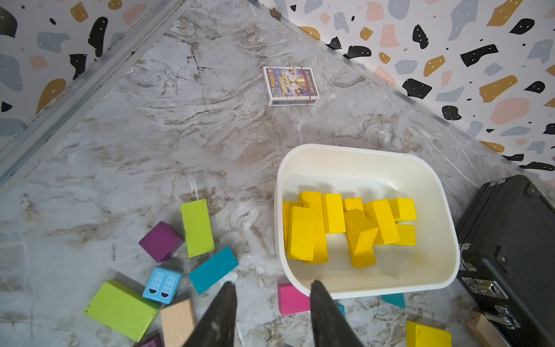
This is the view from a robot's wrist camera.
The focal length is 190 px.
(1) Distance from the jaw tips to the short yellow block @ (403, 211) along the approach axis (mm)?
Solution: Around 171 mm
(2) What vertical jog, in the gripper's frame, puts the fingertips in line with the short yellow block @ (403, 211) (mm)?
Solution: 77 mm down
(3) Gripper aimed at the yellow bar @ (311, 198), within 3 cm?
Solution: No
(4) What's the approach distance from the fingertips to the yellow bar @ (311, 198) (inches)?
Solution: Around 6.6 in
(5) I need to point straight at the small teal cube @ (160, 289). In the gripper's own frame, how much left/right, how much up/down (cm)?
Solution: 11.7 cm to the left / 9.6 cm down
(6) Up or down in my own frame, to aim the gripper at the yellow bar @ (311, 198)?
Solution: Down
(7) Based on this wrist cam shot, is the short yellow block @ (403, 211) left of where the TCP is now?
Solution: No
